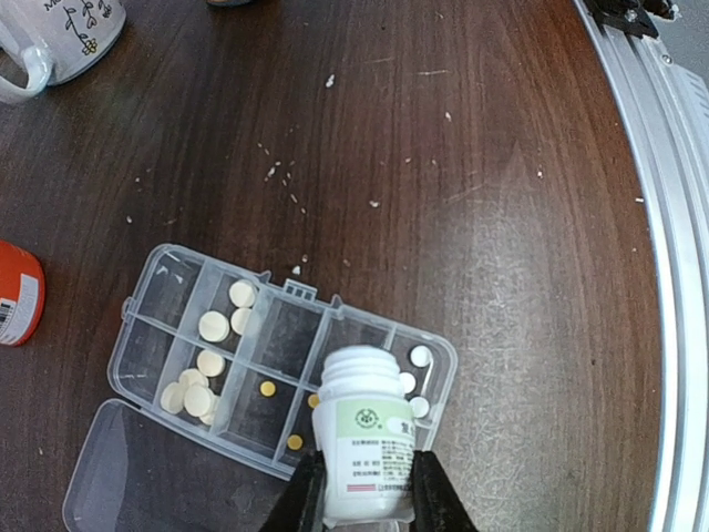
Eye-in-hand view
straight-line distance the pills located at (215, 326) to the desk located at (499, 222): 13.1 centimetres
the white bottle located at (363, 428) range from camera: 8.4 centimetres
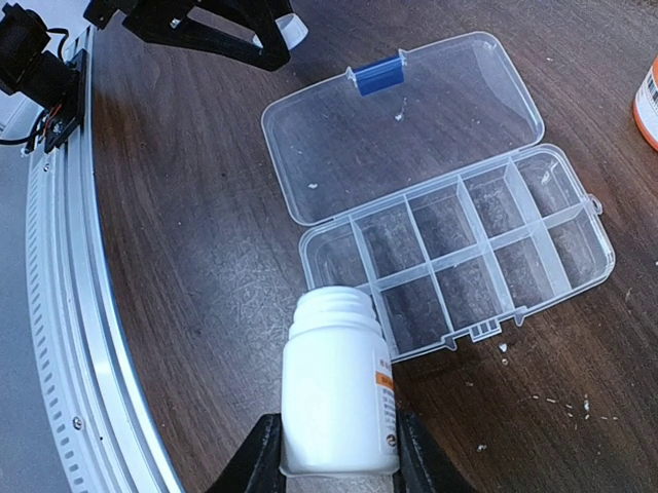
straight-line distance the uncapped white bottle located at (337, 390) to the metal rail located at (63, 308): 25.9 centimetres
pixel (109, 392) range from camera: 18.4 centimetres
